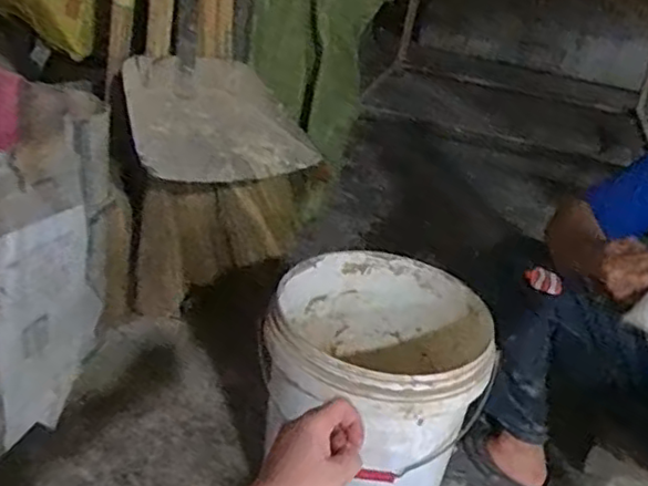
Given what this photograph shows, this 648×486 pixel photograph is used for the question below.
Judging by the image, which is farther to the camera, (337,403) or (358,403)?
(358,403)

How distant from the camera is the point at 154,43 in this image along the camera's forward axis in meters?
1.189

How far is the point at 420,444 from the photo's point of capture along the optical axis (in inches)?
35.28

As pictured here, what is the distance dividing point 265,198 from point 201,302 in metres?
0.265

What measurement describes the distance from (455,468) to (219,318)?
0.517 meters

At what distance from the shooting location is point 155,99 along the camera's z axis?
3.688 feet

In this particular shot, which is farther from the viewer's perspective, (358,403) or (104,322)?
(104,322)

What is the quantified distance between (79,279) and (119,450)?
0.283 metres

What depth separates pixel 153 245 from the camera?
49.86 inches

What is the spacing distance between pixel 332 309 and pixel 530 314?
314 millimetres

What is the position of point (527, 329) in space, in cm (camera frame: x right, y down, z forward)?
(32.5, 13.8, 110.6)

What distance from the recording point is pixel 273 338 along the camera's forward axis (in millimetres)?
933

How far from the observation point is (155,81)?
1.209 meters

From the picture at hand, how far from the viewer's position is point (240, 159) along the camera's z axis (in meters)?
1.138

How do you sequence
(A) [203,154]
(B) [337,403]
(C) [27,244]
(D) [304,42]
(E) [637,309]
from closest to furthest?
(B) [337,403]
(E) [637,309]
(C) [27,244]
(A) [203,154]
(D) [304,42]

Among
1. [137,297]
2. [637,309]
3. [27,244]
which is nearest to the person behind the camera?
[637,309]

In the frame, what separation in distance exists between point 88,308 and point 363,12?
1077mm

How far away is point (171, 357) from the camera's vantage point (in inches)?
51.16

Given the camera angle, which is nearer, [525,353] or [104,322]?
[525,353]

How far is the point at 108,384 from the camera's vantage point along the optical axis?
118.0 centimetres

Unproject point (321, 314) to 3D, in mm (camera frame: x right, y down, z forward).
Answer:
(-3, 113, 1105)

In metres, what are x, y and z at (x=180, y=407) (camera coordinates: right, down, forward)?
(-0.243, 0.280, 1.210)

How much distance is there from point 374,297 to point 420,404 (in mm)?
283
